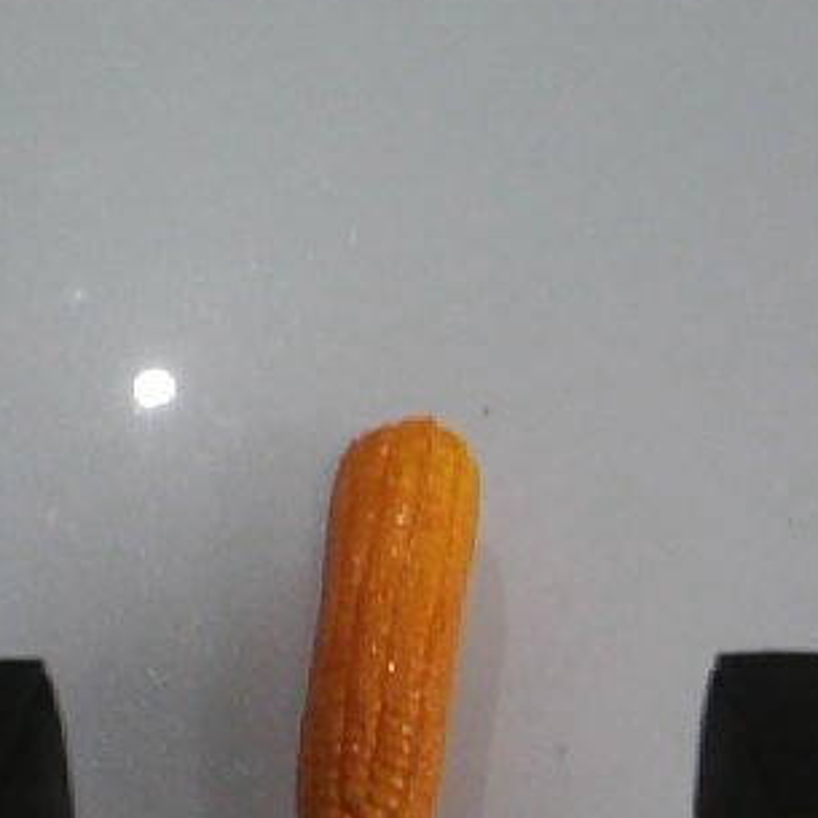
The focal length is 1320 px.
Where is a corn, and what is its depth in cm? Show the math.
Position in the image: (403, 510)
Edges: (313, 657), (454, 676)
Apparent size = √((454 - 313)² + (676 - 657)²) = 142 px
Real size ≈ 3.9 cm
Depth = focal length · real size / apparent size = 1320 · 3.9 / 142 = 36.3 cm
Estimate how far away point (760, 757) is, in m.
0.099
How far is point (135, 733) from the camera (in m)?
0.385
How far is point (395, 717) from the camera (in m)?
0.347
